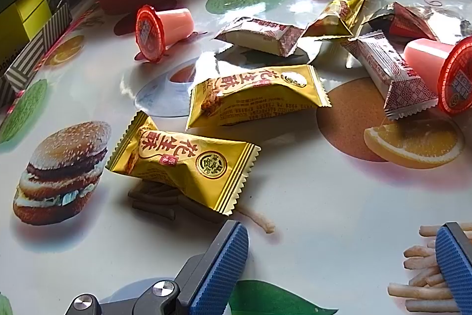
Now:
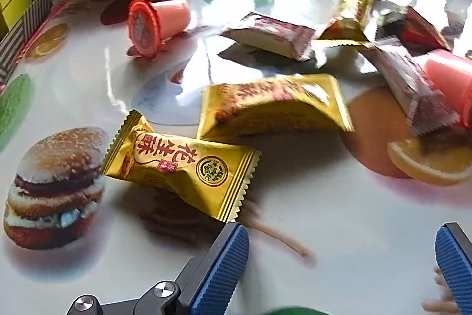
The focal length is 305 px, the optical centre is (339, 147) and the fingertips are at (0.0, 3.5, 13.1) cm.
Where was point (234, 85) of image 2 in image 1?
[218, 78]
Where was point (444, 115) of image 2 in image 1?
[424, 100]
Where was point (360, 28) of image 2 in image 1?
[343, 23]
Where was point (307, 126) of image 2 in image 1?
[287, 109]
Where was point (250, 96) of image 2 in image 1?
[232, 86]
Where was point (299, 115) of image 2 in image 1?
[278, 99]
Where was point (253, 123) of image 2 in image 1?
[236, 111]
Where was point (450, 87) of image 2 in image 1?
[430, 72]
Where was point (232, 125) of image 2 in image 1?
[217, 114]
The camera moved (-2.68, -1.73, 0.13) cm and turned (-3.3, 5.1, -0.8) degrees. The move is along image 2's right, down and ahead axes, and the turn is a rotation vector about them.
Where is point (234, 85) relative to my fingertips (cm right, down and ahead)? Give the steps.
In image 1: (218, 78)
Lens distortion: too large to triangulate
Estimated depth ≈ 14.9 cm
Right of the camera ≈ -5.4 cm
Down from the camera ≈ -3.2 cm
Offset = (right, down, depth) − fingertips = (-5.4, -3.2, 14.9) − (0.0, 3.5, 13.1) = (-5.4, -6.7, 1.8) cm
Between the fingers? no
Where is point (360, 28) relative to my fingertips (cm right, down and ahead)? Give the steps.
In image 1: (343, 23)
Lens distortion: small
Corrected for the turn = (343, 23) rotated by (3.3, -5.1, 0.8) degrees = (317, 2)
Shift in x = 317 − 360 = -43 px
Pixels from centre = 317 − 339 = -22 px
Depth = (focal length × move right − pixels from centre × move ahead) / shift = (305 × (-2.68) − (-22) × 0.13) / (-43) = (-817.4 − (-2.86)) / (-43) = -814.54 / (-43) = 18.9 cm
Right of the camera ≈ 1.4 cm
Down from the camera ≈ -7.8 cm
Offset = (right, down, depth) − fingertips = (1.4, -7.8, 18.9) − (0.0, 3.5, 13.1) = (1.4, -11.3, 5.8) cm
Between the fingers? no
